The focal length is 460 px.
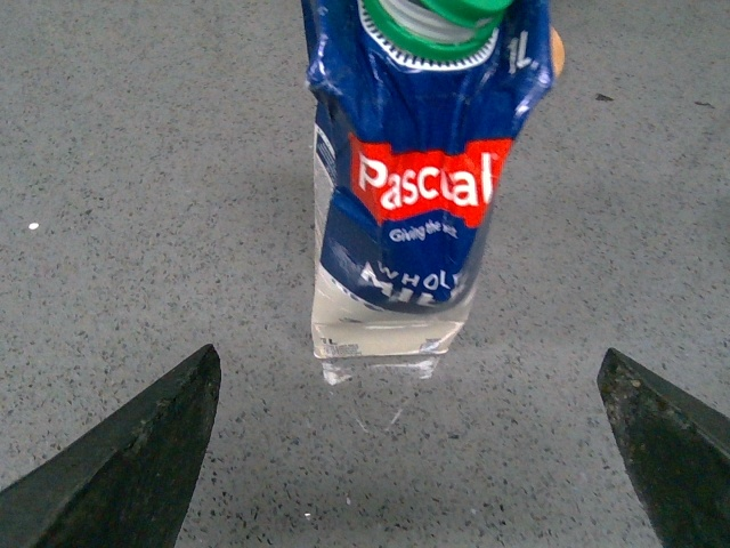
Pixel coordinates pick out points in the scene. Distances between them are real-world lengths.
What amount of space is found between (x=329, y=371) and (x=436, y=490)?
7.9 centimetres

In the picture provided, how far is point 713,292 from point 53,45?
51.3cm

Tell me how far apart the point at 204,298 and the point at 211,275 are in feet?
0.050

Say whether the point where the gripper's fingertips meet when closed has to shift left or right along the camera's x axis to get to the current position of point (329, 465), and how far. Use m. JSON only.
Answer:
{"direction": "left", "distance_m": 0.028}

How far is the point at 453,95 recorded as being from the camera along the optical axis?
3.85 inches

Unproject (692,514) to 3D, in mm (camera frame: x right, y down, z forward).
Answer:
(55, 39, 76)

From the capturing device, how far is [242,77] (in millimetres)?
354

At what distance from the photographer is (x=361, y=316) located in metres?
0.165

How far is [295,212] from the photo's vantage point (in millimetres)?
293

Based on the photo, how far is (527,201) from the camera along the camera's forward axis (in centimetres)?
30.7

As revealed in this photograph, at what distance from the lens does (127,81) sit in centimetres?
34.7

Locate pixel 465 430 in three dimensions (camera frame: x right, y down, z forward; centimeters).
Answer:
(5.2, 7.7, 23.3)

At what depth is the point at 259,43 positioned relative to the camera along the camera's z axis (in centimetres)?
37.5

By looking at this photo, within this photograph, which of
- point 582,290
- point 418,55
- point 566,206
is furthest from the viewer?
point 566,206

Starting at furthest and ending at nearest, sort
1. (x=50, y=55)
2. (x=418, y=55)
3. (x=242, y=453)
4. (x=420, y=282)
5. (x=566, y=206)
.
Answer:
(x=50, y=55) → (x=566, y=206) → (x=242, y=453) → (x=420, y=282) → (x=418, y=55)

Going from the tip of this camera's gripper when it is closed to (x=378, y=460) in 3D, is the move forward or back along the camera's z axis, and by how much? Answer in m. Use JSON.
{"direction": "forward", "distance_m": 0.122}

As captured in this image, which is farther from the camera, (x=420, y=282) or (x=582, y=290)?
(x=582, y=290)

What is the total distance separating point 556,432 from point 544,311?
2.73 inches

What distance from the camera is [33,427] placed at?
22.4cm

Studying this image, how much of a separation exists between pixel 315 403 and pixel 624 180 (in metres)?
0.262

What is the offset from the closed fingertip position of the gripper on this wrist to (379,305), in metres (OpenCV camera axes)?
(-0.006, -0.011, 0.042)

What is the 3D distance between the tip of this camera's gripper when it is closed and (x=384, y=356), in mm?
149

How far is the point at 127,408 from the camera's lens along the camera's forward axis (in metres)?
0.078

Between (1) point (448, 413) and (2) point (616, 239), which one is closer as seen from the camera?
(1) point (448, 413)

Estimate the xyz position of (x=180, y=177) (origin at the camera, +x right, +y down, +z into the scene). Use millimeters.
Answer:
(-123, -69, 303)

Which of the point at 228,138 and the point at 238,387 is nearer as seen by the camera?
the point at 238,387

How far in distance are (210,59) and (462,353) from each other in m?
0.301
